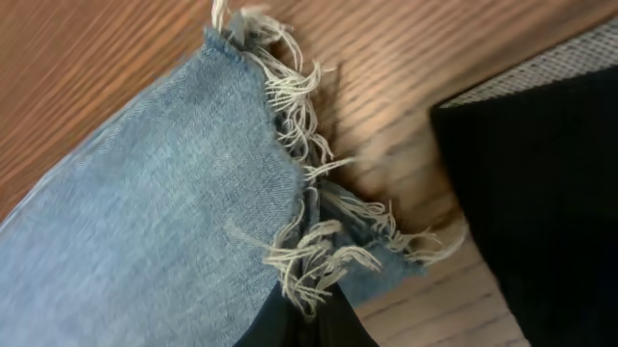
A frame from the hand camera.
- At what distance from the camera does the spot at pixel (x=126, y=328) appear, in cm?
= 17.4
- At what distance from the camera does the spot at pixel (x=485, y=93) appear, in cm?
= 10.6
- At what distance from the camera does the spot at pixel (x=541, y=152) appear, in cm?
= 9.7
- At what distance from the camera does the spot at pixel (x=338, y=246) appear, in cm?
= 12.1
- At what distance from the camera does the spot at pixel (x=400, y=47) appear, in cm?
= 11.5
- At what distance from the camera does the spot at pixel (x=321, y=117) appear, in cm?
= 12.8
